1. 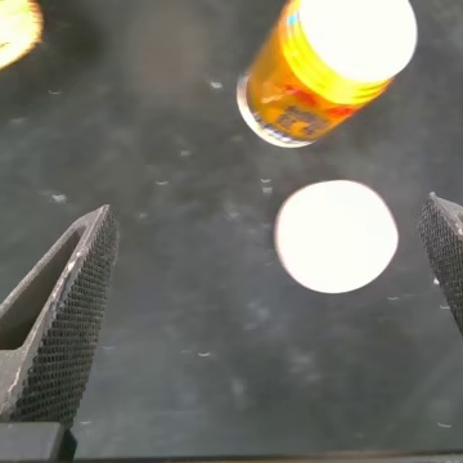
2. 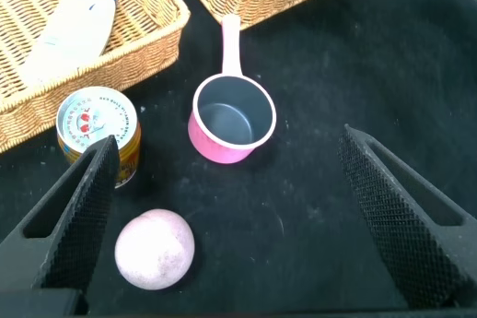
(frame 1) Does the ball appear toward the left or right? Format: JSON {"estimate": "right"}
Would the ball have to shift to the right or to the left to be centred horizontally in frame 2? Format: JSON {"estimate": "right"}
